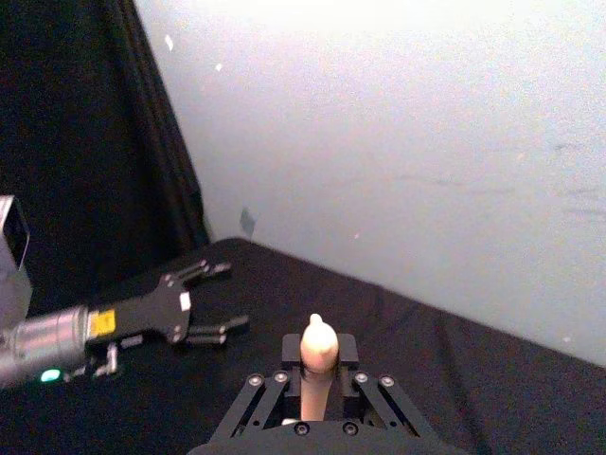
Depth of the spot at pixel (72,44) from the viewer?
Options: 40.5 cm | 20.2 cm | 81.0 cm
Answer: 81.0 cm
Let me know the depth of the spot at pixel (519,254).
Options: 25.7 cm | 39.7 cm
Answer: 39.7 cm
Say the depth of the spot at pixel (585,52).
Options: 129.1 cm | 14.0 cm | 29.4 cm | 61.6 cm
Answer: 29.4 cm
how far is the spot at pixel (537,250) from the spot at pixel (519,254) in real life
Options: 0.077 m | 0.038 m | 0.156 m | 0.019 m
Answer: 0.019 m
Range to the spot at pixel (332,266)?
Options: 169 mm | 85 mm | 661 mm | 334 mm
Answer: 661 mm
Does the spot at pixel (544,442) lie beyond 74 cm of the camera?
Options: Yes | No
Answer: No
